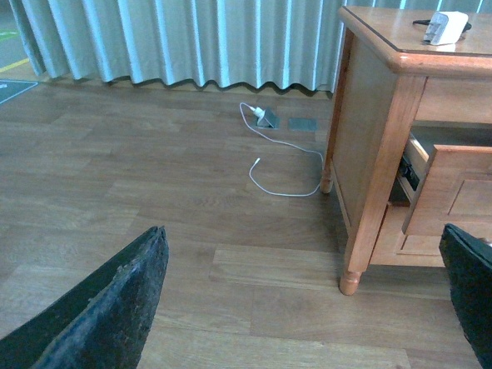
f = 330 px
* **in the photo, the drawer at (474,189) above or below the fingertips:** above
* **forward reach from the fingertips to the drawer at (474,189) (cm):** 28.9
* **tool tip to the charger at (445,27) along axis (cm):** 37.0
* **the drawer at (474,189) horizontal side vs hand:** right
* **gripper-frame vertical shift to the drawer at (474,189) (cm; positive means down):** 16.6
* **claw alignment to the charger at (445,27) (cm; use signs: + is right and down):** [21.6, -2.2]
